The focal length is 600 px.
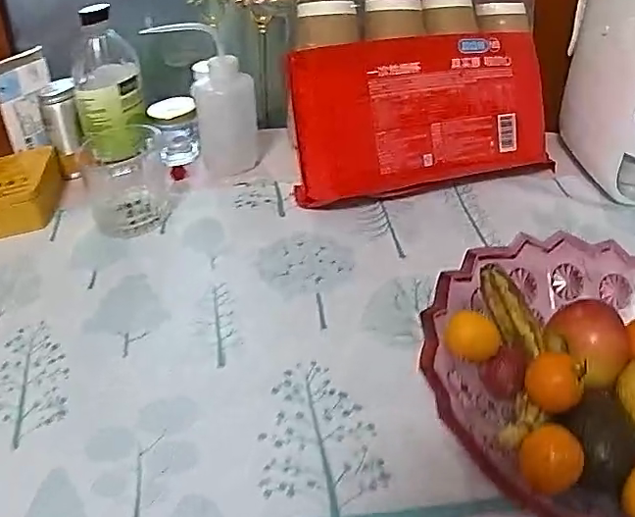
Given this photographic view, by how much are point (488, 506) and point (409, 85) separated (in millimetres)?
385

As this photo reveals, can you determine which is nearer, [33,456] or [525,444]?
[525,444]

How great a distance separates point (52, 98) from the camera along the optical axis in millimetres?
612

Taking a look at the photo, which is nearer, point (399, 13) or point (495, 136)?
point (399, 13)

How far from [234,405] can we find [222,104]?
0.328 meters

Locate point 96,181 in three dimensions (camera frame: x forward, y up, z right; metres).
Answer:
(0.536, 0.080, -0.203)

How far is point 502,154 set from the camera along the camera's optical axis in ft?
2.030

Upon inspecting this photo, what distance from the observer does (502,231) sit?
1.897 ft

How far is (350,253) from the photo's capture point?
0.544 metres

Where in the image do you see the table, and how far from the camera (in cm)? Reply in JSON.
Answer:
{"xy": [171, 387], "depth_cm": 42.8}

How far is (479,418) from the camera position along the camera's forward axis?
14.11 inches

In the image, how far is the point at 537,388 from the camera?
35.2cm

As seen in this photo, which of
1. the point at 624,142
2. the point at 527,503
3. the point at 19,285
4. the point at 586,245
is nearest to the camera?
the point at 527,503

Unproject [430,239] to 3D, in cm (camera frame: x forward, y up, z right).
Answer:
(56.3, 1.9, 10.5)

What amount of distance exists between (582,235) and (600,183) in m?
0.101

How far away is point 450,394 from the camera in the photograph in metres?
0.345

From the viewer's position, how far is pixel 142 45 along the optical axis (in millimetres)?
629

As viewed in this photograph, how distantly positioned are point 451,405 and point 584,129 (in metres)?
0.460
